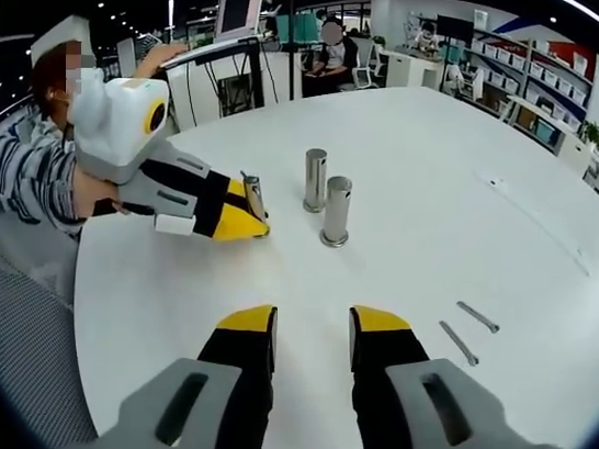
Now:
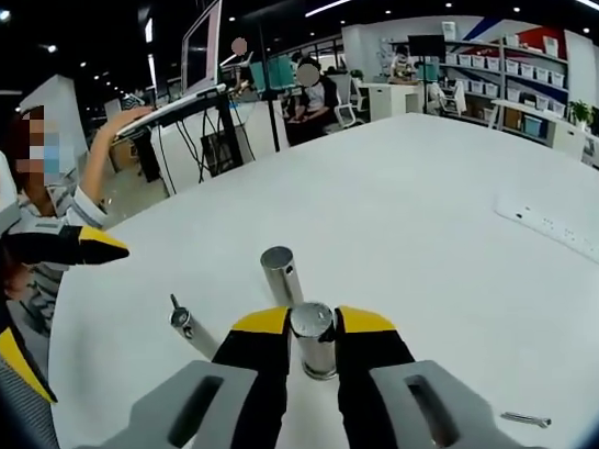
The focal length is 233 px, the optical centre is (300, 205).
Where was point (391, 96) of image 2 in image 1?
[410, 67]
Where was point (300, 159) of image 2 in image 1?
[317, 109]
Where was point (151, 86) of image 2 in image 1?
[168, 27]
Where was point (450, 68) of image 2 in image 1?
[474, 55]
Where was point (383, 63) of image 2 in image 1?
[408, 35]
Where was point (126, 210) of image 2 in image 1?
hidden
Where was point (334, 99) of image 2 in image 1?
[353, 60]
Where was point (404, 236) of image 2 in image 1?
[397, 172]
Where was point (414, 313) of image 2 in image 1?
[398, 218]
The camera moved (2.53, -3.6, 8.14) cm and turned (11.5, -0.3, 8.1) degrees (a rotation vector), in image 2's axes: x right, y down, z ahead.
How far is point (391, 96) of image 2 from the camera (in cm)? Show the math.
In image 1: (410, 67)
Lens distortion: too large to triangulate
Depth by eye ≈ 274.1 cm
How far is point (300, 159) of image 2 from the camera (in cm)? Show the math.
In image 1: (317, 109)
Lens distortion: too large to triangulate
Depth by eye ≈ 46.2 cm
